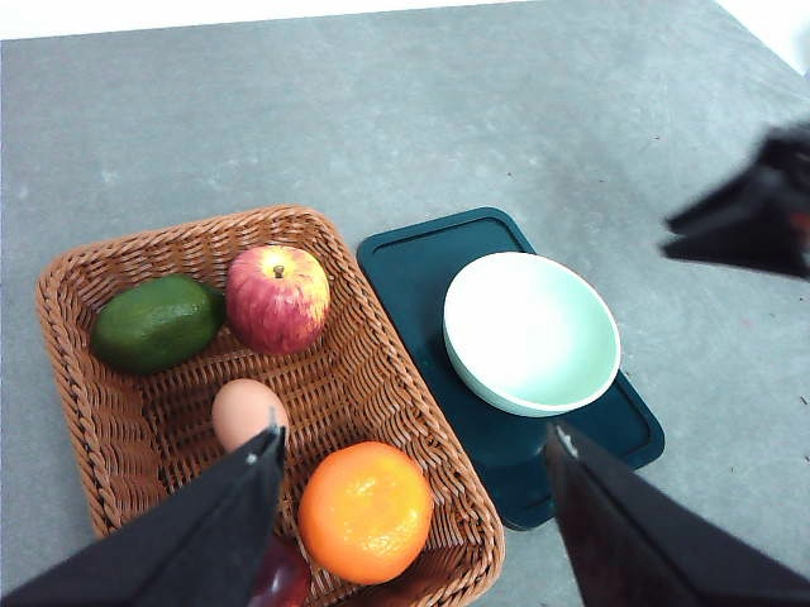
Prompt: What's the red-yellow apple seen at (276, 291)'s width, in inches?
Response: 2.6 in.

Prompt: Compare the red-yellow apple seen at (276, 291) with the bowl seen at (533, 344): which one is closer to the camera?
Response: The red-yellow apple.

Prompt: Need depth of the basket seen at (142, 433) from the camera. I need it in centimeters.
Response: 36.9 cm.

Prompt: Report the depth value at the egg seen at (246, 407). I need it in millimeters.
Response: 360 mm.

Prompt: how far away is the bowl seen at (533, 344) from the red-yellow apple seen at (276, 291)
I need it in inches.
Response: 8.9 in.

